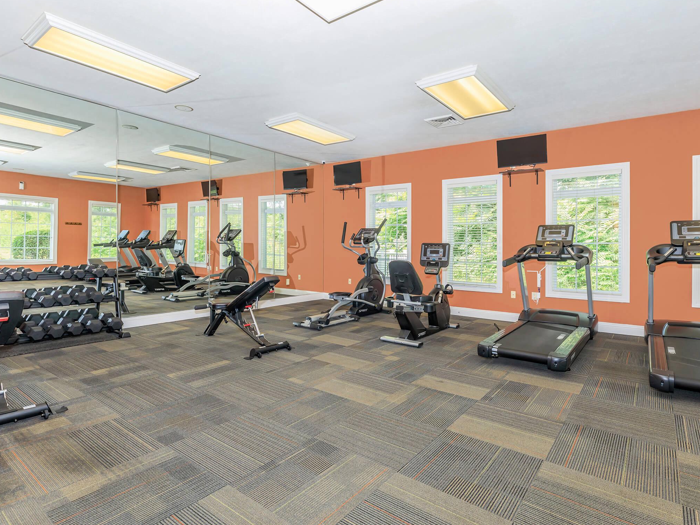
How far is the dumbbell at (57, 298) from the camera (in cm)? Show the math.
Endpoints: (39, 301), (71, 299)
True size: about 37.4 cm
Apparent size = sqrt((71 - 39)^2 + (301 - 299)^2) = 32 px
Focal length: about 390 px
Distance from the camera = focal length * true size / apparent size = 390 * 37.4 / 32 = 455.8 cm
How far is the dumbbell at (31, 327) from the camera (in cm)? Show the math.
Endpoints: (32, 314), (32, 341)
True size: about 29.5 cm
Apparent size = 341 - 314 = 27 px
Distance from the camera = focal length * true size / apparent size = 390 * 29.5 / 27 = 426.1 cm
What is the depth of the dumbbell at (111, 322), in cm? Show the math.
Endpoints: (102, 313), (121, 329)
True size: about 30.1 cm
Apparent size = sqrt((121 - 102)^2 + (329 - 313)^2) = 25 px
Distance from the camera = focal length * true size / apparent size = 390 * 30.1 / 25 = 469.6 cm
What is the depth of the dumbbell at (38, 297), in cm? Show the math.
Endpoints: (24, 293), (54, 292)
True size: about 33.4 cm
Apparent size = sqrt((54 - 24)^2 + (293 - 292)^2) = 30 px
Distance from the camera = focal length * true size / apparent size = 390 * 33.4 / 30 = 434.2 cm
